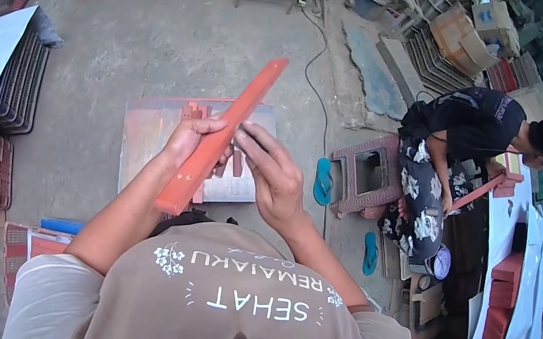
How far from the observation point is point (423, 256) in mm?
875

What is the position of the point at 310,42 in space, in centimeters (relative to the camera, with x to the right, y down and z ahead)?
(28.8, -83.9, 161.5)

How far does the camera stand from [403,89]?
1.636 metres

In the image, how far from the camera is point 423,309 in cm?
137.0

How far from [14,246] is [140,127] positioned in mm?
689

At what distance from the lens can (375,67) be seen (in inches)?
65.74

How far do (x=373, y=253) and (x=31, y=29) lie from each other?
2332mm

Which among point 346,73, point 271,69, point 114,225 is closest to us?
point 114,225

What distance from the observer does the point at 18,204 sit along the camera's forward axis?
89.2cm

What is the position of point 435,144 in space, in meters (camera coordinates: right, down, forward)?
(0.612, -0.086, 0.840)

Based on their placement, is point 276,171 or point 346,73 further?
point 346,73

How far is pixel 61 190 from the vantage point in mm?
1027

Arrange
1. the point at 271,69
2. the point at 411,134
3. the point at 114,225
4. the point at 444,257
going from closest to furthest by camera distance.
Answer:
the point at 114,225 < the point at 271,69 < the point at 411,134 < the point at 444,257

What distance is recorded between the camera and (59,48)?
110.7 centimetres

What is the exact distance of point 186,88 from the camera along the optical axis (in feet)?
4.248

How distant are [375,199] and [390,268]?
1.998ft

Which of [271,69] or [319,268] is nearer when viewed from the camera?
[319,268]

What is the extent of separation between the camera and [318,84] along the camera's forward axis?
1561mm

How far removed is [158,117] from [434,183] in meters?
1.080

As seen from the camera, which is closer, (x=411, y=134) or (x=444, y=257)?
(x=411, y=134)

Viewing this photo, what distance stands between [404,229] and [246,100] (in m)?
0.863

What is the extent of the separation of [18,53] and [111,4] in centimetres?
77.3

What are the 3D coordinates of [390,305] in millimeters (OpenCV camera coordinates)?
(846, 910, 1513)
